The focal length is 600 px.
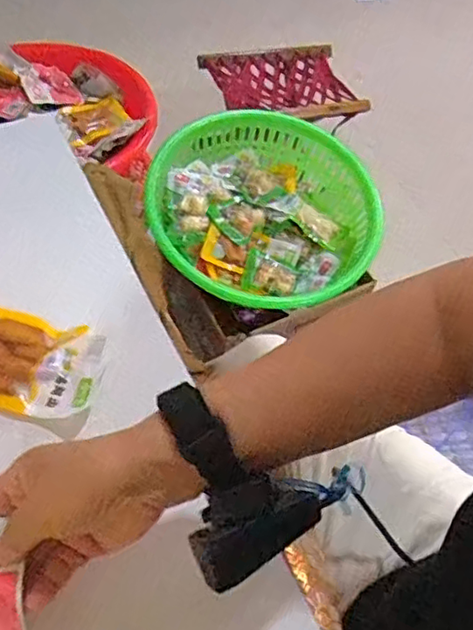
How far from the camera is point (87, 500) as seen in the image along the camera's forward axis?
1.069 feet

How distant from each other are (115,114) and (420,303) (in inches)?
26.88

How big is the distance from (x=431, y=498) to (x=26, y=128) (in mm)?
512

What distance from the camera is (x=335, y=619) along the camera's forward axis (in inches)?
16.76

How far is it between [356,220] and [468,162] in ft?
3.30

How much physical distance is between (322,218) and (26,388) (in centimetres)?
60.0

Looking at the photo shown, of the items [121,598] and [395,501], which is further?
[395,501]

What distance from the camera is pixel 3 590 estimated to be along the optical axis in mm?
340

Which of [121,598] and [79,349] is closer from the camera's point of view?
[121,598]

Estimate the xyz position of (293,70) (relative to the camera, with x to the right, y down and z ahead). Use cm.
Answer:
(12.3, -52.7, 126.4)

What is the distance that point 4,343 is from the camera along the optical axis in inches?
18.40

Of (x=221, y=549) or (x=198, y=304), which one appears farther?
(x=198, y=304)

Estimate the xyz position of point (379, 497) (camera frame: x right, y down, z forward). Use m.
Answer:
(0.117, 0.149, 0.507)

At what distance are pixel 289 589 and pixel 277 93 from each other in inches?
40.98

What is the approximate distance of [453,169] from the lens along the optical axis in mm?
1761

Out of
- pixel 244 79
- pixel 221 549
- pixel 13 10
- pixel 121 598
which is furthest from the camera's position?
pixel 13 10

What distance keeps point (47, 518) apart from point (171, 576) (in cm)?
10.6

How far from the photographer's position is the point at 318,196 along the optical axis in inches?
38.04

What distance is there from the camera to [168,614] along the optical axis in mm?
385

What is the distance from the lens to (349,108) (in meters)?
1.19

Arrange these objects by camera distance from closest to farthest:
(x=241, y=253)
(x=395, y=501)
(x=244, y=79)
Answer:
1. (x=395, y=501)
2. (x=241, y=253)
3. (x=244, y=79)

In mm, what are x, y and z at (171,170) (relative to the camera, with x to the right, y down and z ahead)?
(-98, -219, 894)

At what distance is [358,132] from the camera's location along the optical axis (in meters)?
1.49
